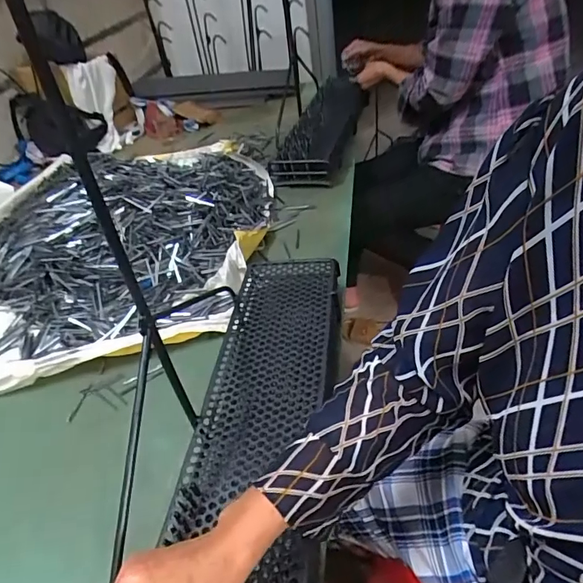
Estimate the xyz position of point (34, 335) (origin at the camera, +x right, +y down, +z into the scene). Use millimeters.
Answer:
(-443, 75, 778)

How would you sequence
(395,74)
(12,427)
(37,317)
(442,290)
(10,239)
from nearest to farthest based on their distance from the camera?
(442,290), (12,427), (37,317), (10,239), (395,74)

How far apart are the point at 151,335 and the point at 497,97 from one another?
38.57 inches

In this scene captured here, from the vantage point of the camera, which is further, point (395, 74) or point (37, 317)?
point (395, 74)

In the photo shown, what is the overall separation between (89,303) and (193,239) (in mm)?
224

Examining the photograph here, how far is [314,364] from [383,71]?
43.84 inches

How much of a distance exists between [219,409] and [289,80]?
50.92 inches

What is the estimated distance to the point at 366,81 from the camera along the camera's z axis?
130.4cm

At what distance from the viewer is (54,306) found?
79.4 centimetres

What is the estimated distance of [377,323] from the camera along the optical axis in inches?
60.32

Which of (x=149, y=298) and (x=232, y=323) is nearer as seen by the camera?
(x=232, y=323)

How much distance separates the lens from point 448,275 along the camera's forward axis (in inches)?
13.82

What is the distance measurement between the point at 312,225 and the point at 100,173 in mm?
496

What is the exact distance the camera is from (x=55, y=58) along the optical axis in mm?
1317

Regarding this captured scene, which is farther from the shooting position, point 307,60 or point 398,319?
point 307,60

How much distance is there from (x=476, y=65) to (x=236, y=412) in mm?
942

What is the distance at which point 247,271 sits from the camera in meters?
0.787

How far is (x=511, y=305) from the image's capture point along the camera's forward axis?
30.2 cm

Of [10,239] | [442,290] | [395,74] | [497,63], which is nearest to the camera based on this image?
[442,290]

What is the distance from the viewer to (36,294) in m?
0.807

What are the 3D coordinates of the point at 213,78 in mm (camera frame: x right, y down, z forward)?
(-286, -783, 1658)

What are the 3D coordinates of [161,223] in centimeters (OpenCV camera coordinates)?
(-26.8, -14.0, 93.0)

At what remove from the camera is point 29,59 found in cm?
133.1
